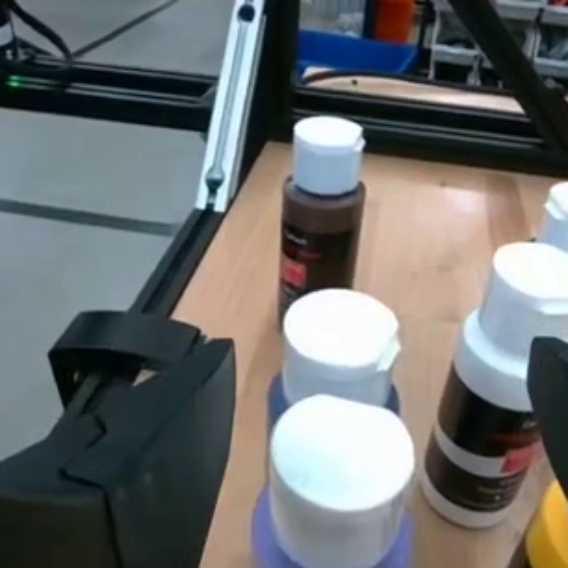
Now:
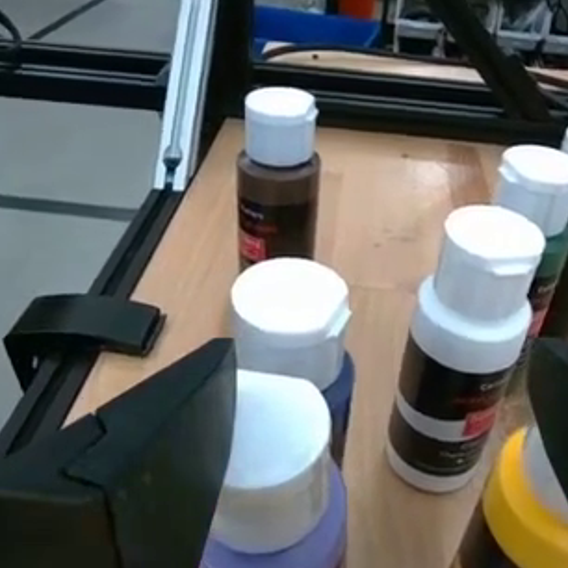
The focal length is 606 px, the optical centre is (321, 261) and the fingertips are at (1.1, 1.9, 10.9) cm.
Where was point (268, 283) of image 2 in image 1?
[320, 314]
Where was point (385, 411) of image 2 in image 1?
[422, 443]
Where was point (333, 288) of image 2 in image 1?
[383, 322]
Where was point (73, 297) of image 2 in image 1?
[116, 314]
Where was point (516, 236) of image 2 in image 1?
[566, 276]
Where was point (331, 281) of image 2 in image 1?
[382, 314]
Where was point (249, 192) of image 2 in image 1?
[294, 218]
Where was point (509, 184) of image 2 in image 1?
[555, 221]
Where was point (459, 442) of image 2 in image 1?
[498, 478]
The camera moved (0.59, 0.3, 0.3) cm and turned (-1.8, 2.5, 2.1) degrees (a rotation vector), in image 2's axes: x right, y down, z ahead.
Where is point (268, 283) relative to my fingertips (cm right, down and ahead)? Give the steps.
Same point in image 1: (320, 314)
Lens distortion: small
Without the rotation = (320, 314) rotated by (1.8, -2.5, -2.1) degrees = (295, 295)
Disparity in x = 295 − 268 = 27 px
Pixels from centre = 295 − 321 = -26 px
Depth = (focal length × move right − pixels from centre × move ahead) ÷ disparity = (606 × 0.59 − (-26) × 0.3) ÷ 27 = (357.54 − (-7.8)) ÷ 27 = 365.34 ÷ 27 = 13.5 cm
Right of the camera = (x − centre x) × depth ÷ focal length = (268 − 321) × 13.5 ÷ 606 = -1.2 cm
Down from the camera = (y − centre y) × depth ÷ focal length = (283 − 261) × 13.5 ÷ 606 = 0.5 cm
From the fingertips = (right, down, depth) − fingertips = (-1.2, 0.5, 13.5) − (1.1, 1.9, 10.9) = (-2.3, -1.4, 2.6) cm
Between the fingers? no
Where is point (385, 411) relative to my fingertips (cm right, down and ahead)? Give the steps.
Same point in image 1: (422, 443)
Lens distortion: small, but the point shifts too little to triangulate reliably
Estimated depth ≈ 23.5 cm
Right of the camera = (x − centre x) × depth ÷ focal length = (385 − 321) × 23.5 ÷ 606 = 2.5 cm
Down from the camera = (y − centre y) × depth ÷ focal length = (411 − 261) × 23.5 ÷ 606 = 5.8 cm
From the fingertips = (right, down, depth) − fingertips = (2.5, 5.8, 23.5) − (1.1, 1.9, 10.9) = (1.4, 3.9, 12.6) cm
Between the fingers? no
